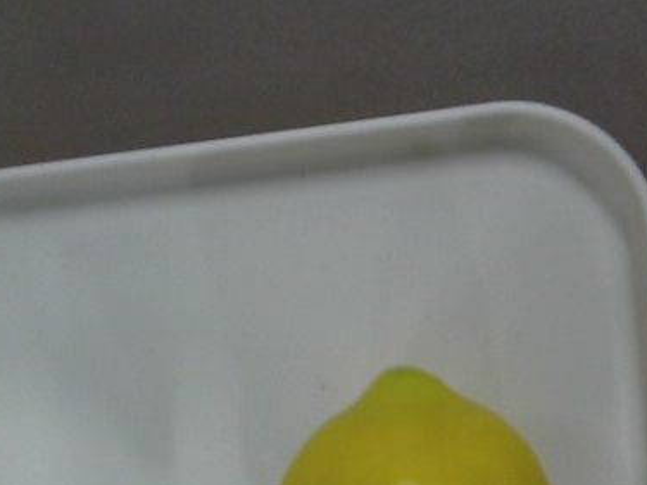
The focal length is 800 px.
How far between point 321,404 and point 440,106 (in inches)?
3.20

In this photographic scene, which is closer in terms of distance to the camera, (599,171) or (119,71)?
(599,171)

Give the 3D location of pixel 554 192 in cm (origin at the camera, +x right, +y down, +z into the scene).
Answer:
(5.6, -1.2, 19.0)

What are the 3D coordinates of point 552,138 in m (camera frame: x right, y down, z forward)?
(0.054, -0.024, 0.184)

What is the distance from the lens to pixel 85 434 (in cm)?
21.7

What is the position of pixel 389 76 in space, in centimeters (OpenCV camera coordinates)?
(1.6, -4.1, 19.8)

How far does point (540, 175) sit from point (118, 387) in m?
0.12

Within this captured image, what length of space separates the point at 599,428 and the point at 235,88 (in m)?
0.12

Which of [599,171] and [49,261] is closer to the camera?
[599,171]

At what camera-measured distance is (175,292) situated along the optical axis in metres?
0.21

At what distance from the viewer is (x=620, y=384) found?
19.0 cm

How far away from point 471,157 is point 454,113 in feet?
0.04

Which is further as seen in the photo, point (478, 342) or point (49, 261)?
point (49, 261)

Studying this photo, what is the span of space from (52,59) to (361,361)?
0.11 meters

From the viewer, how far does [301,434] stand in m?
0.21

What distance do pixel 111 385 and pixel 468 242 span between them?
0.332 feet

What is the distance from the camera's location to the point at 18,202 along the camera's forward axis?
0.701ft

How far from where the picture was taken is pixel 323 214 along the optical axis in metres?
0.20

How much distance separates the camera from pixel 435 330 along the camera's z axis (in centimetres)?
19.8

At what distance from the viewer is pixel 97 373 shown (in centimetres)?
21.5

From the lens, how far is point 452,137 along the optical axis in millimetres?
190
